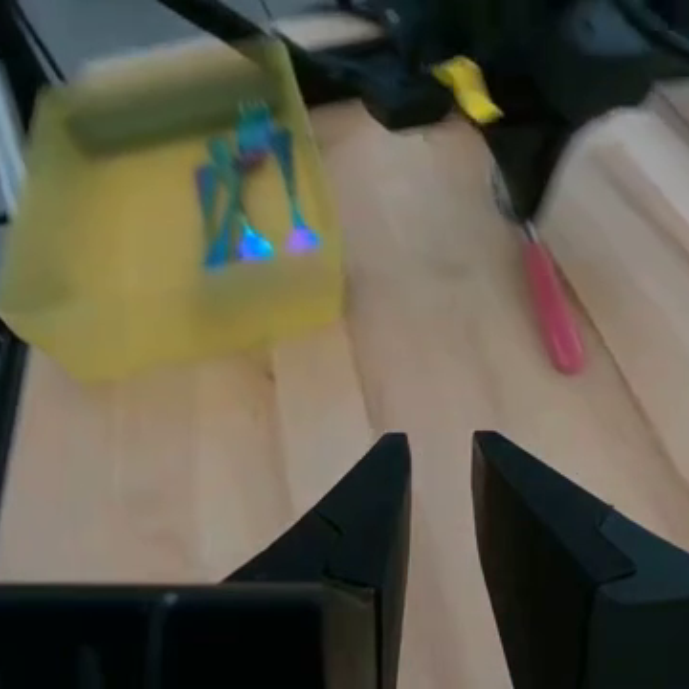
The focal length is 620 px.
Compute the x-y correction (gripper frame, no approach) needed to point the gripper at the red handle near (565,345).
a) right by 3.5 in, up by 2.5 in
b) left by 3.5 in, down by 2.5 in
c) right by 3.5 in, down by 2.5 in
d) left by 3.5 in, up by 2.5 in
c)

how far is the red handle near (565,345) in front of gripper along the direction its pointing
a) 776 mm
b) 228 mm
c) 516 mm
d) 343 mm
b)

